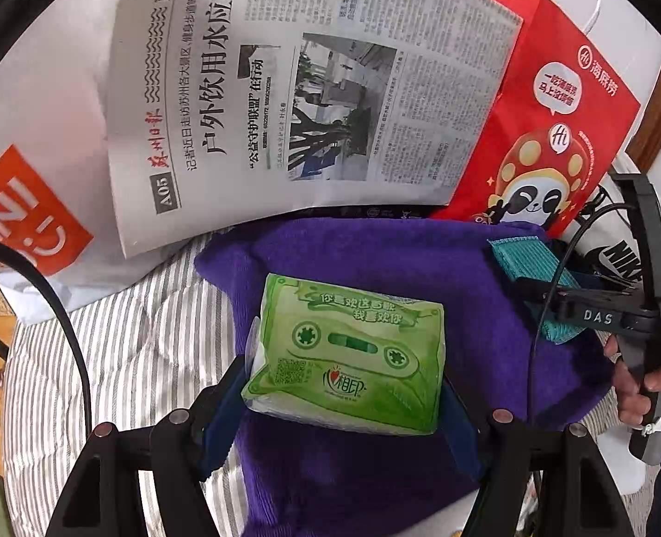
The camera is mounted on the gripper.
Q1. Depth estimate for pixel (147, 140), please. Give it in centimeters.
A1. 11 centimeters

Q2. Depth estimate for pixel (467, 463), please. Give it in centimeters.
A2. 6 centimeters

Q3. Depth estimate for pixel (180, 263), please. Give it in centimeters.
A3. 21 centimeters

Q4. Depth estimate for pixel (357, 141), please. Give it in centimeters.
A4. 18 centimeters

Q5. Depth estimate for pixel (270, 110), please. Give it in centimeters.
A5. 15 centimeters

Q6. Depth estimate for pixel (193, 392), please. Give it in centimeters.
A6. 15 centimeters

